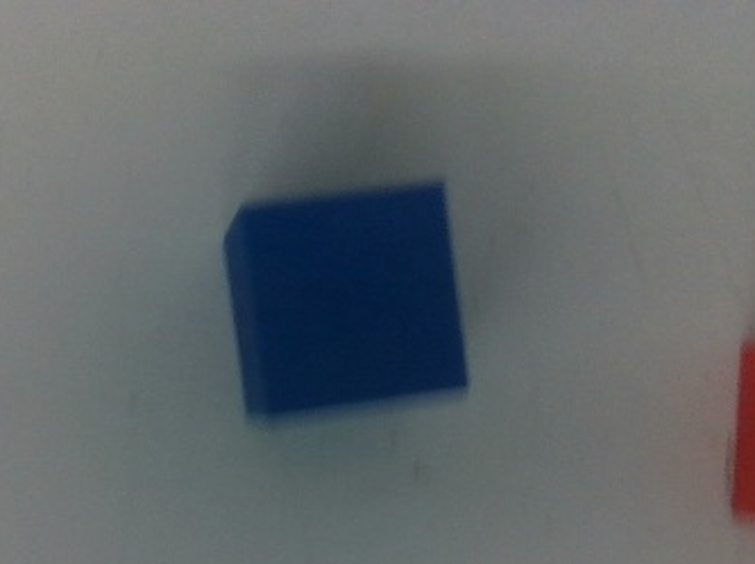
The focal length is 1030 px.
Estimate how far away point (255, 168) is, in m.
0.29
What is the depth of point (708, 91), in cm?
31.0
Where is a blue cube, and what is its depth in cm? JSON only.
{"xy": [338, 259], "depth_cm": 24.3}
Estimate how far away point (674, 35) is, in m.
0.31
